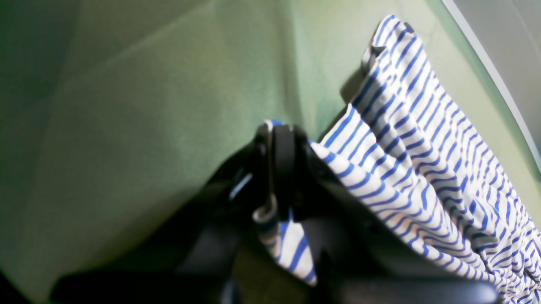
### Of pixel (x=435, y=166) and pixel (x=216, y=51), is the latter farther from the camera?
No

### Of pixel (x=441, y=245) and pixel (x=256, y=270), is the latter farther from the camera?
No

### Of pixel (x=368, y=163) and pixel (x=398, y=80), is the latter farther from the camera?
Yes

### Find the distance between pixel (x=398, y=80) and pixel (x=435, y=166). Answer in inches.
My estimate is 5.2 inches.

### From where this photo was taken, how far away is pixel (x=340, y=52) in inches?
11.4 inches.

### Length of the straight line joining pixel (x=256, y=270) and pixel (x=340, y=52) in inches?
I get 10.4 inches.

